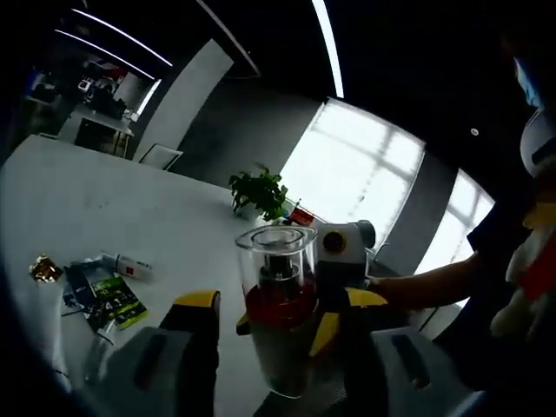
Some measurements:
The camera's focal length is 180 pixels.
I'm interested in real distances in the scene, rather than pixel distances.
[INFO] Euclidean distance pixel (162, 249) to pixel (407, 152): 10 ft.
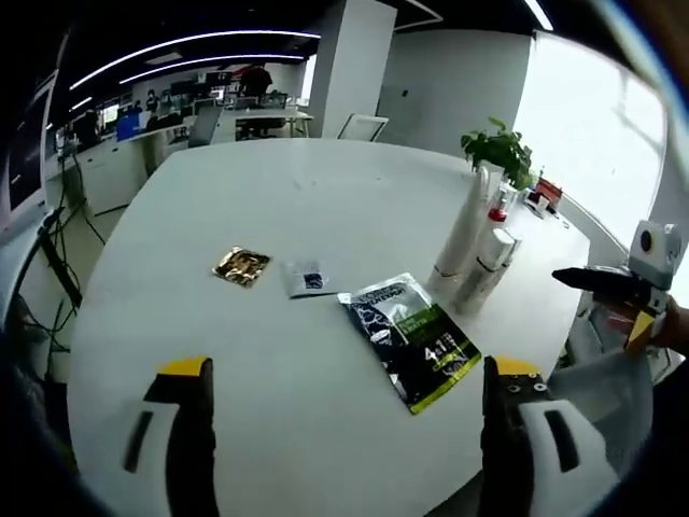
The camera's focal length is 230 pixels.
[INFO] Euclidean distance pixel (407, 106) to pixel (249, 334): 12 ft.
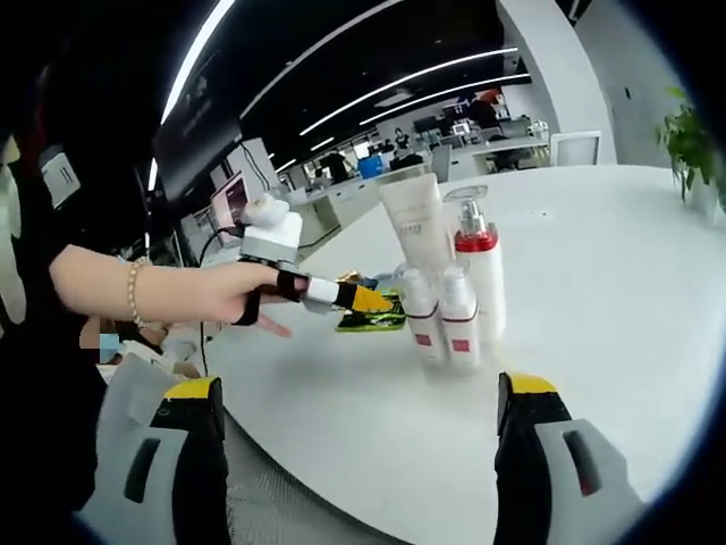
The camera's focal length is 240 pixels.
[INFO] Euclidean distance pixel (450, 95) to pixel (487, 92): 3 ft.
